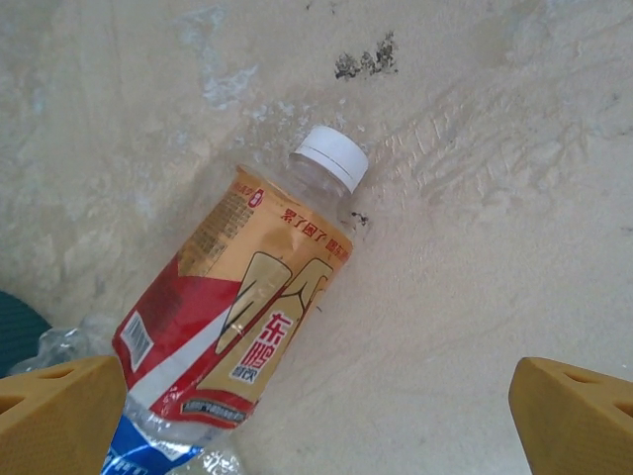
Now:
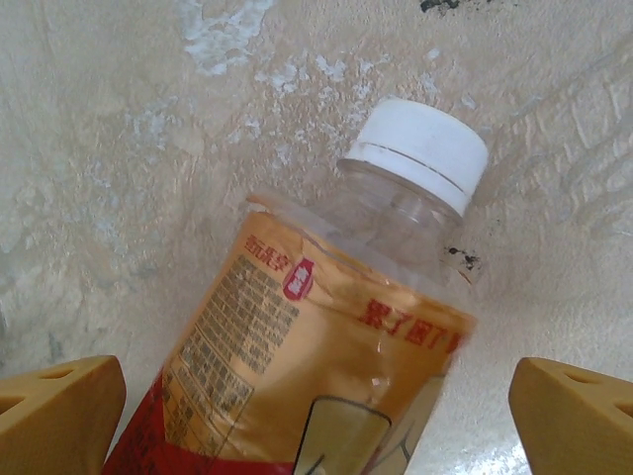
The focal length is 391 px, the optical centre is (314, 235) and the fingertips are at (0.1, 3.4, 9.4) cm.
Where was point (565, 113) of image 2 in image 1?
[412, 134]
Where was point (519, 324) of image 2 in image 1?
[392, 258]
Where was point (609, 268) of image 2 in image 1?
[440, 223]
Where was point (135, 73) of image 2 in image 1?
[171, 108]
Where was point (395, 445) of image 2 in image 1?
[294, 292]
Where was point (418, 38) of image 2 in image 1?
[334, 92]
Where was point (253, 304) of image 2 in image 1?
[233, 210]
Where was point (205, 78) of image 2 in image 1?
[213, 112]
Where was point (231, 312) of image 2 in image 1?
[221, 215]
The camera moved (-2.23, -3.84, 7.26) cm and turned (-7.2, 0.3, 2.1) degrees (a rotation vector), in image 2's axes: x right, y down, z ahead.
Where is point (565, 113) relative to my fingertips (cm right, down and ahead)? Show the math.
Same point in image 1: (412, 134)
Lens distortion: small
Corrected for the turn = (412, 134) rotated by (7.2, -0.3, -2.1) degrees = (409, 76)
Shift in x = 409 - 565 = -156 px
Pixels from centre = 409 - 314 = 95 px
Depth = (focal length * move right - pixels from centre * move ahead) / shift = (391 * (-2.23) - 95 * 7.26) / (-156) = (-871.93 - 689.7) / (-156) = -1561.63 / (-156) = 10.0 cm
Right of the camera = (x - centre x) * depth / focal length = (565 - 314) * 10.0 / 391 = 6.4 cm
Down from the camera = (y - centre y) * depth / focal length = (113 - 235) * 10.0 / 391 = -3.1 cm
From the fingertips = (right, down, depth) - fingertips = (6.4, -3.1, 10.0) - (0.1, 3.4, 9.4) = (6.3, -6.5, 0.6) cm
Between the fingers? no
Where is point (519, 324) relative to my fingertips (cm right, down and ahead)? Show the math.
Same point in image 1: (392, 258)
Lens distortion: small
Corrected for the turn = (392, 258) rotated by (7.2, -0.3, -2.1) degrees = (390, 206)
Shift in x = 390 - 519 = -129 px
Pixels from centre = 390 - 314 = 76 px
Depth = (focal length * move right - pixels from centre * move ahead) / shift = (391 * (-2.23) - 76 * 7.26) / (-129) = (-871.93 - 551.76) / (-129) = -1423.69 / (-129) = 11.0 cm
Right of the camera = (x - centre x) * depth / focal length = (519 - 314) * 11.0 / 391 = 5.8 cm
Down from the camera = (y - centre y) * depth / focal length = (324 - 235) * 11.0 / 391 = 2.5 cm
From the fingertips = (right, down, depth) - fingertips = (5.8, 2.5, 11.0) - (0.1, 3.4, 9.4) = (5.7, -0.9, 1.6) cm
Between the fingers? no
